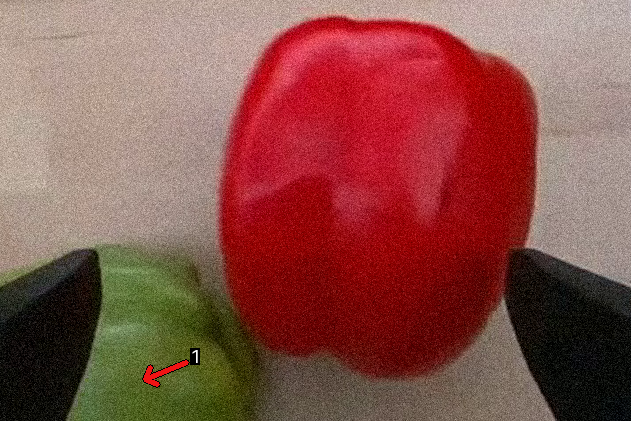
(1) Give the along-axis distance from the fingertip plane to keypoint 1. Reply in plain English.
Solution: Keypoint 1: 0.016m.
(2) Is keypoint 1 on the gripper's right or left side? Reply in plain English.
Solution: Left, I think.
